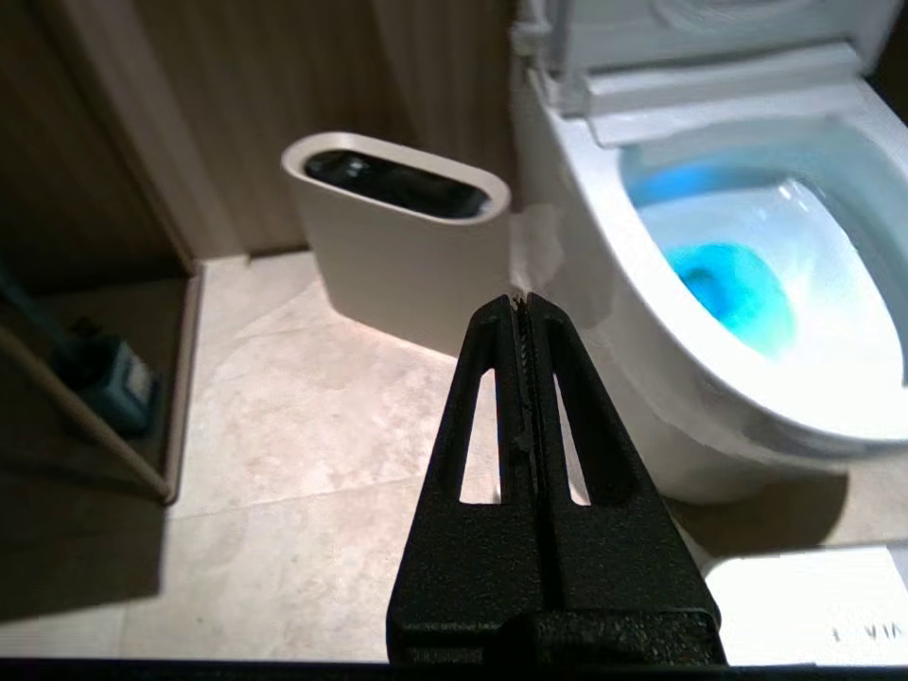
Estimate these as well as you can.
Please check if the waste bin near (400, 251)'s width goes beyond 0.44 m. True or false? false
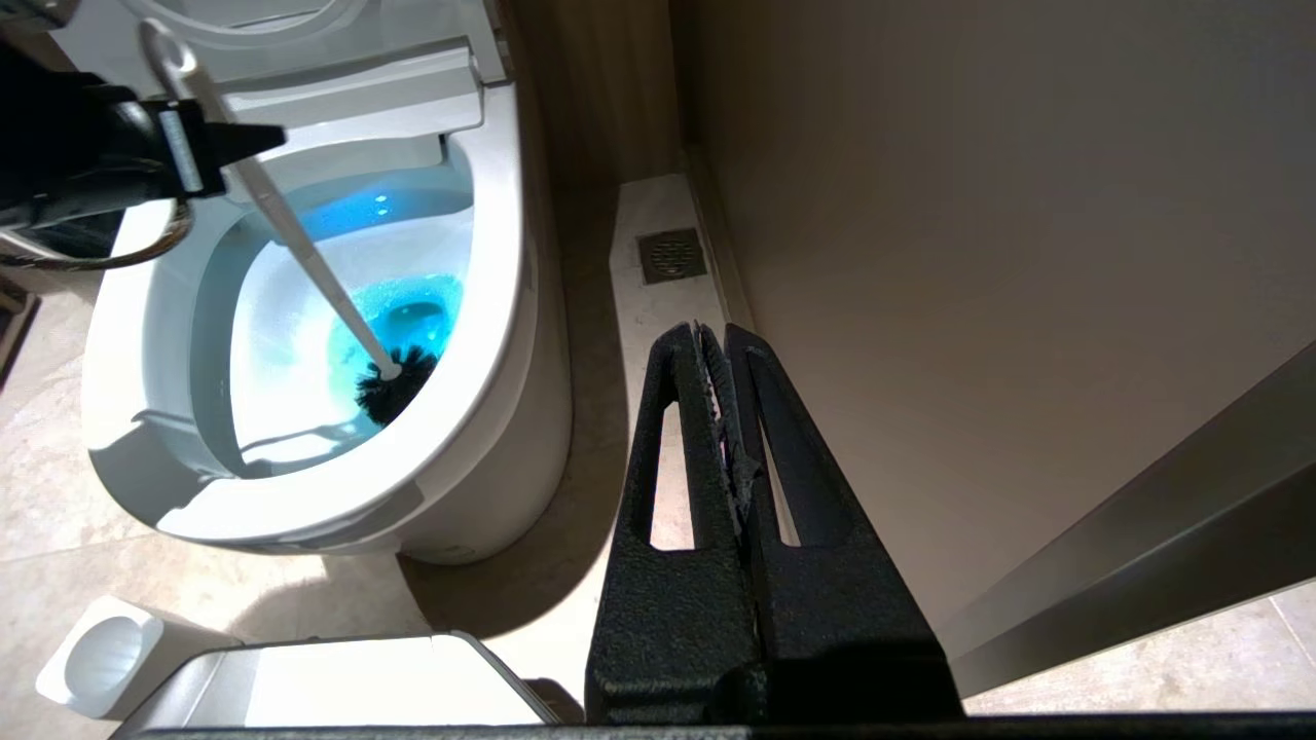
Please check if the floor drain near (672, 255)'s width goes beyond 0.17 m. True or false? false
